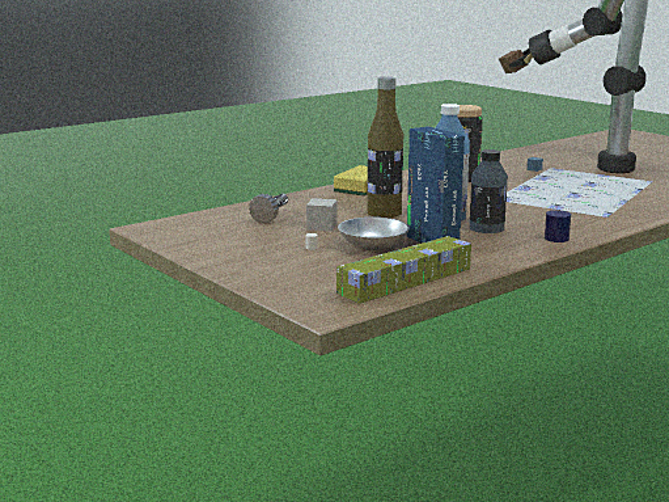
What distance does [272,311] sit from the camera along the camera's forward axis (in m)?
1.187

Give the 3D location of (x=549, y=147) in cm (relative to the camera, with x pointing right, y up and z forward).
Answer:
(49.1, 23.6, 212.5)

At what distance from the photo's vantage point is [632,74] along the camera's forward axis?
1.833 metres

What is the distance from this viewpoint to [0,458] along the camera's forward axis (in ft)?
6.878

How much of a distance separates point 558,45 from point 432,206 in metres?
0.770

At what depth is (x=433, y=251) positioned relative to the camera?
4.224 ft

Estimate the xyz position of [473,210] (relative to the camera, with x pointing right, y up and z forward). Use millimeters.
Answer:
(224, 65, 1501)

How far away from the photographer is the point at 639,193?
5.702 feet

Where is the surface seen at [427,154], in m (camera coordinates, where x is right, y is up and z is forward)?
(0.139, 0.145, 1.396)

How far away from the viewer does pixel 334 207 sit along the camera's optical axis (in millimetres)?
1517

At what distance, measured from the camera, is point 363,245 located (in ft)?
4.584

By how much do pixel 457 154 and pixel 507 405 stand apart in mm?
1113

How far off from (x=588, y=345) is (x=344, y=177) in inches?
49.12

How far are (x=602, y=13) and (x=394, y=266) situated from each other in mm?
971

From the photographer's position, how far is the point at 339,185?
173.6 centimetres

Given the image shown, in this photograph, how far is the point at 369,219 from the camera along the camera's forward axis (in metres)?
1.479

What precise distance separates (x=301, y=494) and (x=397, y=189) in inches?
29.16

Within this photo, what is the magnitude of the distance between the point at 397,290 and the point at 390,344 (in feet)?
4.768
